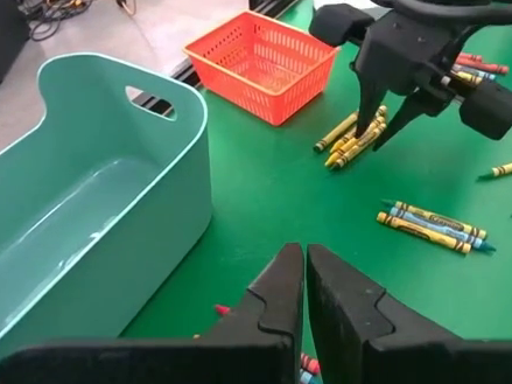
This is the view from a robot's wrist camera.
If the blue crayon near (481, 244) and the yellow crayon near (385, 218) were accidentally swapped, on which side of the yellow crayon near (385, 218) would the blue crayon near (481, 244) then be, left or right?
Left.
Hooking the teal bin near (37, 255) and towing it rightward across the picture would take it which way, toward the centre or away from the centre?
Toward the centre.
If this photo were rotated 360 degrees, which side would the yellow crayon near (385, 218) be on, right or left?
Right.
